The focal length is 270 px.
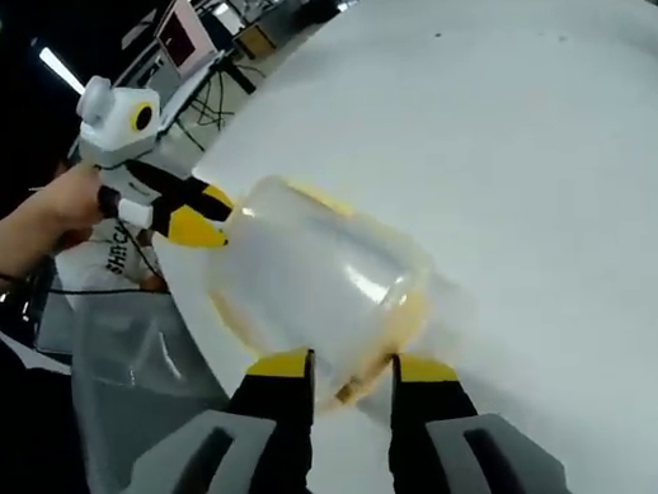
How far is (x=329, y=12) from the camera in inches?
123.95

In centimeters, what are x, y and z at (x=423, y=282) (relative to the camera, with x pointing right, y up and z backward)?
(6.9, -2.7, -18.8)

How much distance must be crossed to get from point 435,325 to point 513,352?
60 millimetres

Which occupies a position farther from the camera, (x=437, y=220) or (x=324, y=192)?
(x=324, y=192)

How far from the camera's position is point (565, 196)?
0.478ft

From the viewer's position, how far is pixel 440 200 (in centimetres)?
21.0

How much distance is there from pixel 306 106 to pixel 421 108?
0.730ft

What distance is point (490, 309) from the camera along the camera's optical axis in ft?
0.507

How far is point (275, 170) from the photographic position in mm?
370

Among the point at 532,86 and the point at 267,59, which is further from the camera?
the point at 267,59

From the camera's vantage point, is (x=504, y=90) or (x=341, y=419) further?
(x=504, y=90)

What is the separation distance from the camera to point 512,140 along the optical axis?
0.190m

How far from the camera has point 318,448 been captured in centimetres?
17.3

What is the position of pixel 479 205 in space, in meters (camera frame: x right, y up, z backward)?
(0.119, 0.033, -0.188)

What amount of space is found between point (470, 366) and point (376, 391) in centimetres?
6.9

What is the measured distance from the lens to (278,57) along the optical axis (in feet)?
10.634

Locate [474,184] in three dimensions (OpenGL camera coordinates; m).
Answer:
(0.121, 0.051, -0.197)

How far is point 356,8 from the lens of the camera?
25.36 inches

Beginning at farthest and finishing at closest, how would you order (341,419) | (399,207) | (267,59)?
(267,59)
(399,207)
(341,419)

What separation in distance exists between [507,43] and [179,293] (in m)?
0.633

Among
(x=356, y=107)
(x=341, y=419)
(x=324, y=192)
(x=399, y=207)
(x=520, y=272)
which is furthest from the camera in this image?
(x=356, y=107)

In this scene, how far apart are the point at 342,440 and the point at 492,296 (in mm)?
153

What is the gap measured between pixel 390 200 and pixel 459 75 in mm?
203
